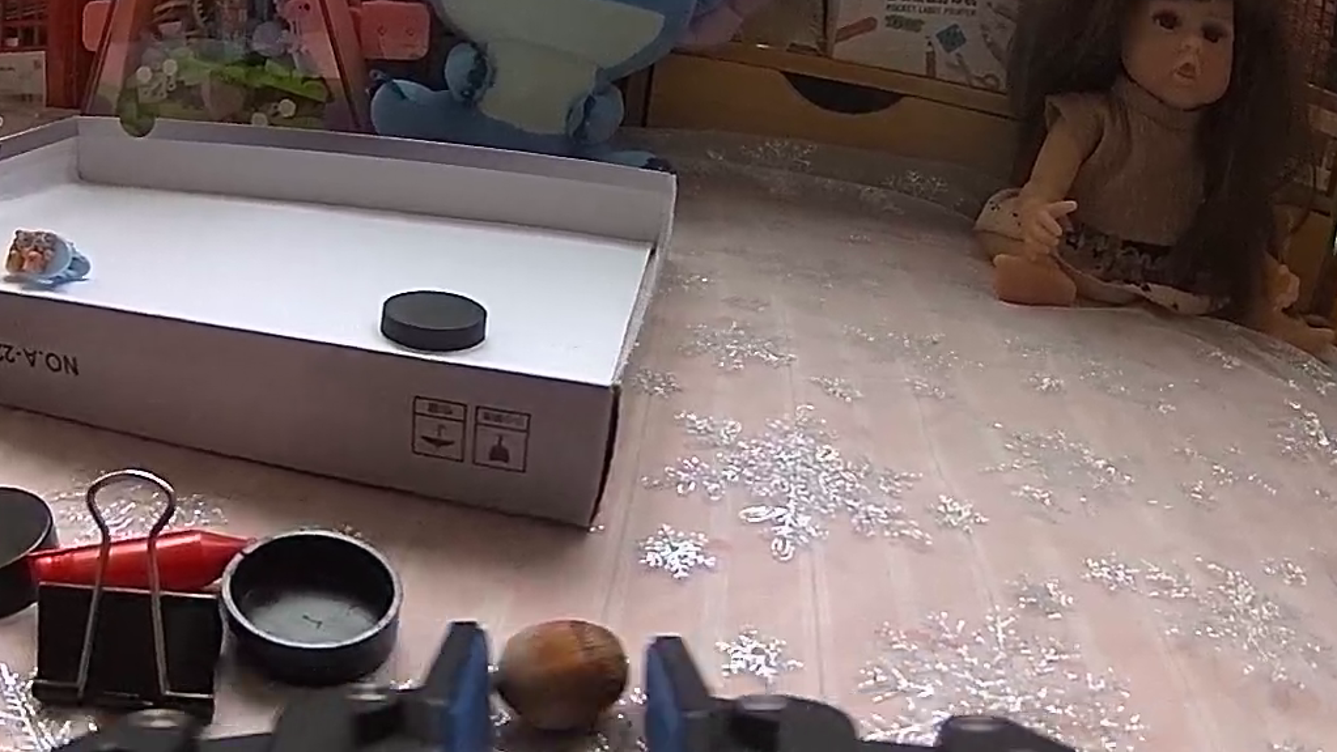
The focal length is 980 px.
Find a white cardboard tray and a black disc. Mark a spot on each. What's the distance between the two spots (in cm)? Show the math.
White cardboard tray: at (264, 385), depth ~ 21.5 cm
Black disc: at (434, 319), depth ~ 29.6 cm
Gap in the image plane ~ 3.6 cm
Depth gap = 29.6 - 21.5 = 8.1 cm
Distance = sqrt(gap in the image plane**2 + depth gap**2) = sqrt(3.6**2 + 8.1**2) = 8.9 cm
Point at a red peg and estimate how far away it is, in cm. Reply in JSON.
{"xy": [140, 557], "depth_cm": 16.8}
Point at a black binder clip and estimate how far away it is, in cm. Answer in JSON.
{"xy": [127, 633], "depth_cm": 15.3}
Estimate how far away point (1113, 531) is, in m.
0.239
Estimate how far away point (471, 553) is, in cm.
20.6
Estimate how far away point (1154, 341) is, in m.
0.394
